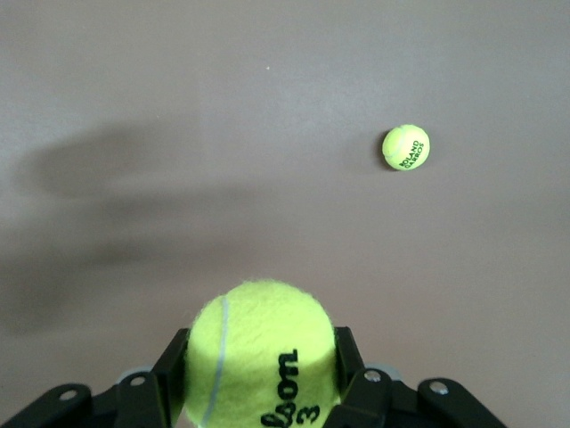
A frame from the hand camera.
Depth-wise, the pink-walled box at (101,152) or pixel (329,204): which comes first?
pink-walled box not visible

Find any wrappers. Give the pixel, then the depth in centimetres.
no wrappers visible

Locate a tennis ball and estimate the distance from the camera (centimetres).
(260,352), 11.6 cm

Depth to pixel (147,333), please.
approx. 60.2 cm

